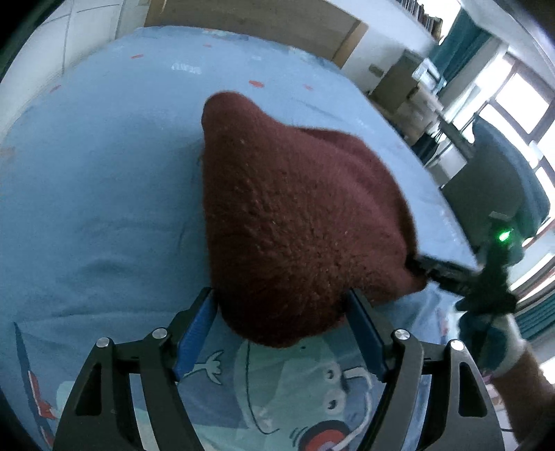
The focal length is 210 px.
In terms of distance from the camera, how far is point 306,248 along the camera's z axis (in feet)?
0.374

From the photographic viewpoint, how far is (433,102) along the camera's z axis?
122.5 centimetres

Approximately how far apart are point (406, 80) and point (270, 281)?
6.684 feet

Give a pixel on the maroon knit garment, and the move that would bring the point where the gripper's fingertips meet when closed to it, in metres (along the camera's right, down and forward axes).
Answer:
(295, 215), offset (0.009, -0.044, -0.011)

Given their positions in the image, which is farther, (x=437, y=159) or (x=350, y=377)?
(x=437, y=159)

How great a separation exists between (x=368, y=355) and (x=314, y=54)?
1755mm

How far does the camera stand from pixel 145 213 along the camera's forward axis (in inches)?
6.84

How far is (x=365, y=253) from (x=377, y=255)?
0.016m

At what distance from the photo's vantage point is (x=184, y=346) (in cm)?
6.7

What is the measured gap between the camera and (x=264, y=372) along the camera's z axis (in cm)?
14.7

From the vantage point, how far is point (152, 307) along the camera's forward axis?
0.138 metres

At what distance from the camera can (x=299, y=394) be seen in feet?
0.477

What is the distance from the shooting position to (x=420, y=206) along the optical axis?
467 millimetres

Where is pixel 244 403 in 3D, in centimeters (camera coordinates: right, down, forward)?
(-2.8, 13.5, 12.5)

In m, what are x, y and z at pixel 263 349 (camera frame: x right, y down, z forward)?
(-0.014, 0.098, 0.158)

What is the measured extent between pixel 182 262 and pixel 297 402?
0.159 m

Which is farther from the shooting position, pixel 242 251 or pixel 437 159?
pixel 437 159

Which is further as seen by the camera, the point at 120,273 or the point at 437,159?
the point at 437,159
